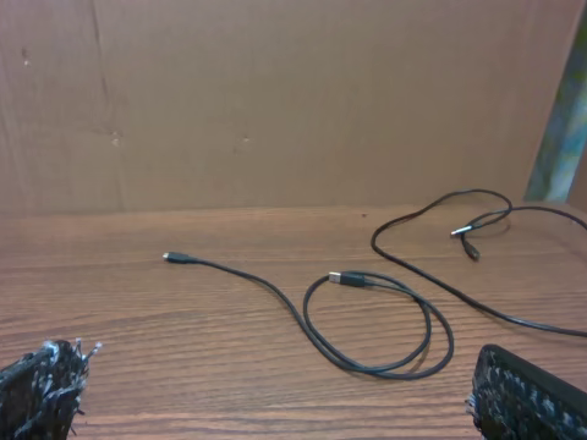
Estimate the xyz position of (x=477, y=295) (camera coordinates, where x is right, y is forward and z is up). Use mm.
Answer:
(200, 437, -82)

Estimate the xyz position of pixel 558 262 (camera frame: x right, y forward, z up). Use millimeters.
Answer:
(332, 503, -53)

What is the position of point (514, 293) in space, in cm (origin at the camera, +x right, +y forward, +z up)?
(24.3, 44.1, -8.1)

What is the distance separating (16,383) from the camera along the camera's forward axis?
70 millimetres

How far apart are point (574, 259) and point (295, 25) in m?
0.476

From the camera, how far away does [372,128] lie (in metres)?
0.610

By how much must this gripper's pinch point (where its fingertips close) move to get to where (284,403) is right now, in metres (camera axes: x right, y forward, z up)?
(-0.004, 0.208, -0.106)

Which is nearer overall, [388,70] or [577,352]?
[577,352]

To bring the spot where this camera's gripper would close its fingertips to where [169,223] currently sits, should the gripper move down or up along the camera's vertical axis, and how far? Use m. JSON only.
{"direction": "up", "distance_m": 0.030}

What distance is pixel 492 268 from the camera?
48.7 cm

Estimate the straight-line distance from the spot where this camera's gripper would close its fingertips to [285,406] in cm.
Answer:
23.2

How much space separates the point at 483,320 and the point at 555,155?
0.458m

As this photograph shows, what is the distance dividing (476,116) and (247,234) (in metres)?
0.397

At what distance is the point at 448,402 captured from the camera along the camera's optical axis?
30.9 cm

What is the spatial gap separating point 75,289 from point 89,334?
85 millimetres

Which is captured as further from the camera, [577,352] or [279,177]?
[279,177]

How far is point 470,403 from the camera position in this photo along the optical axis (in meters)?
0.308

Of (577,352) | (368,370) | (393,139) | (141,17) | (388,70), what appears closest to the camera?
(368,370)

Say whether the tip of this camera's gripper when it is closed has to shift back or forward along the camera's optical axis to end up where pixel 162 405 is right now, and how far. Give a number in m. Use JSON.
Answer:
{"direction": "forward", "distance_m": 0.204}

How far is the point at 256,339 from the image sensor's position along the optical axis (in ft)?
1.199

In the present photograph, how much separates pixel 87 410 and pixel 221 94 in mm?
426

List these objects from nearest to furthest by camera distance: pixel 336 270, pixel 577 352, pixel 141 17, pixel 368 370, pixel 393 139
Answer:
pixel 368 370 → pixel 577 352 → pixel 336 270 → pixel 141 17 → pixel 393 139

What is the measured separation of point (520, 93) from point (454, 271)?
329 millimetres

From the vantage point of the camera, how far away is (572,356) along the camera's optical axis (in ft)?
1.169

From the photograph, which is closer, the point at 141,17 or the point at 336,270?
the point at 336,270

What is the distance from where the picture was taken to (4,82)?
0.527m

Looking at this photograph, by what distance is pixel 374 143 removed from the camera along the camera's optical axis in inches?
24.42
